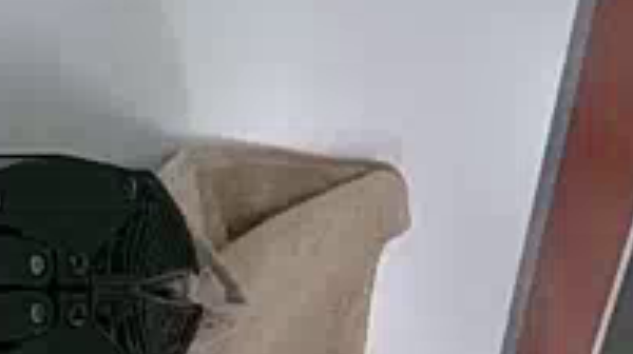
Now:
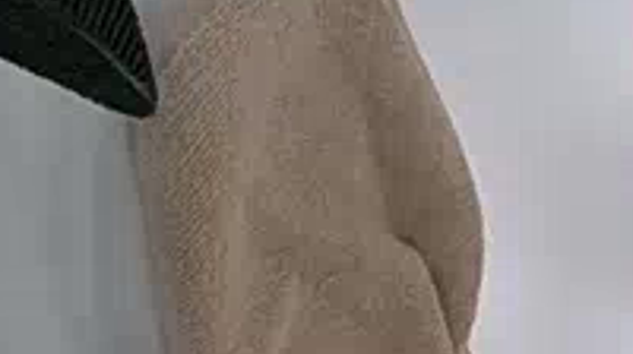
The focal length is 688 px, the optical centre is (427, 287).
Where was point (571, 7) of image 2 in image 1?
[489, 103]
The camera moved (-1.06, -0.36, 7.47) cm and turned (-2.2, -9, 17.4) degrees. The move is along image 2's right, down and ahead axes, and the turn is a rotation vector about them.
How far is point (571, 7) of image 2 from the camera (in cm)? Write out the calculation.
In image 1: (489, 103)
Lens distortion: small
Without the rotation = (489, 103) rotated by (2.2, 9, -17.4) degrees = (535, 44)
Shift in y = 44 - 7 = 37 px
Pixels from centre = 44 - 287 = -243 px
Depth = (focal length · move down - pixels from centre · move ahead) / shift = (688 · (-0.36) - (-243) · 7.47) / 37 = (-247.68 - (-1815.21)) / 37 = 1567.53 / 37 = 42.4 cm
